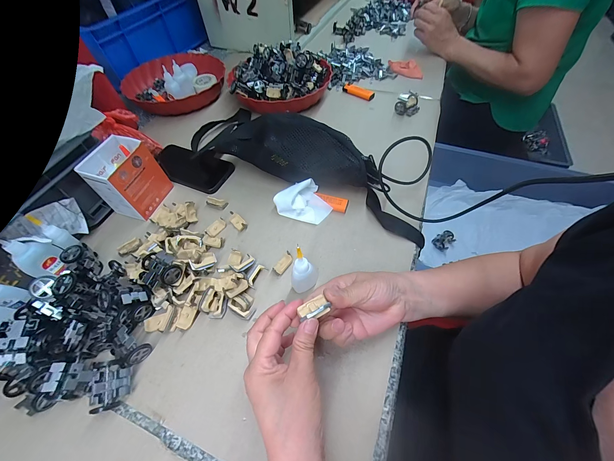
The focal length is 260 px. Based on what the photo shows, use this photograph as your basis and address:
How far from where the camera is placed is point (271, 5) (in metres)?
0.70

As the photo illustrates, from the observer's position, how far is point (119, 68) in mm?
670

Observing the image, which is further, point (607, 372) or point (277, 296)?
point (277, 296)

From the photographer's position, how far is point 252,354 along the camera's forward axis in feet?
0.81

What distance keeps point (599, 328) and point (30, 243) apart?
57.3 centimetres

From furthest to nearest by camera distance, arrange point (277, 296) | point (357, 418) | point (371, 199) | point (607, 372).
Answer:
point (371, 199) > point (277, 296) > point (357, 418) > point (607, 372)

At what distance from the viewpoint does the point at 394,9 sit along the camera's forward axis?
929mm

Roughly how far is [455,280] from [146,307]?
39.2 cm

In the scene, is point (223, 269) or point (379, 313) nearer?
point (379, 313)

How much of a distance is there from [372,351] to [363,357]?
0.01m

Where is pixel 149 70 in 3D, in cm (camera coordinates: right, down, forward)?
(-42.9, -43.7, 70.4)

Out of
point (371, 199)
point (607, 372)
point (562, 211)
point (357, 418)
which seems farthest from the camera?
point (562, 211)

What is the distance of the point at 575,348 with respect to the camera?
0.16m

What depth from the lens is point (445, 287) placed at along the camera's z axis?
314 millimetres

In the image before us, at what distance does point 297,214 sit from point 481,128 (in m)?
0.66

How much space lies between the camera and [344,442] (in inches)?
10.27

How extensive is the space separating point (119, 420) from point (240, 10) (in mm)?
971

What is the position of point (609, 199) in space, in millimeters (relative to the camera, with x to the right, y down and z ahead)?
(755, -78, 644)

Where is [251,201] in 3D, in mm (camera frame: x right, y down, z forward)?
(-98, -51, 454)

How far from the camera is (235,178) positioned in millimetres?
488

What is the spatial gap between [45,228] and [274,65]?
1.757 feet

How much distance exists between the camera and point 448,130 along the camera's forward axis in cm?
77.1

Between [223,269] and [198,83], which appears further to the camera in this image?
[198,83]
